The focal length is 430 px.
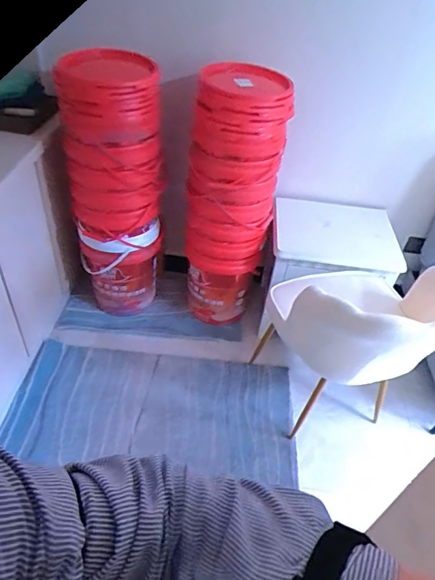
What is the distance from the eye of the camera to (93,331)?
1.770 metres

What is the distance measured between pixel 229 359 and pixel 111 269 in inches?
23.11

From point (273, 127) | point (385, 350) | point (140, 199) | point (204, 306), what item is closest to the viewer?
point (385, 350)

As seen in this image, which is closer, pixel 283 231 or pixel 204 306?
pixel 283 231

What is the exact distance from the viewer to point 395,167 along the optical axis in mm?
1612

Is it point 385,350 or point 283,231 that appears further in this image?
point 283,231

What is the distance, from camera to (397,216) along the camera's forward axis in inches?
68.80

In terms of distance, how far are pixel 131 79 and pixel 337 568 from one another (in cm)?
130.0

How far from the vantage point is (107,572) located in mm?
254

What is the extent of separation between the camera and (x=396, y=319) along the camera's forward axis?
968mm

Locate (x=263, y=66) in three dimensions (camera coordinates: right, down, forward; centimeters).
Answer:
(15.1, -73.1, 139.3)

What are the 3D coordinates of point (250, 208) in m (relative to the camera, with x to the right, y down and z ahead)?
(0.111, -0.275, 1.444)

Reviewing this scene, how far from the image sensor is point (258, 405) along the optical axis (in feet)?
5.120

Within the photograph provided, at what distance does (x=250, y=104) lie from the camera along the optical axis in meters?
1.249

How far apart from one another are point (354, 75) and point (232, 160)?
0.428 metres

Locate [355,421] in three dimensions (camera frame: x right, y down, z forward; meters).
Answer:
(0.515, 0.489, 1.591)

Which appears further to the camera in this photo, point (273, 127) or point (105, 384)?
point (105, 384)

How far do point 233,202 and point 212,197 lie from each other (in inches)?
2.92

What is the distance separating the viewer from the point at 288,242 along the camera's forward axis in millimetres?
1637

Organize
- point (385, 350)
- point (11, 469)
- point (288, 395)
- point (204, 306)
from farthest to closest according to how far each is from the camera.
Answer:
point (204, 306) > point (288, 395) > point (385, 350) > point (11, 469)

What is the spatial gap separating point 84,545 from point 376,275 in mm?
1401

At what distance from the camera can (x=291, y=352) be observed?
165.2 centimetres

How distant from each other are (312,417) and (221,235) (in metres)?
0.750
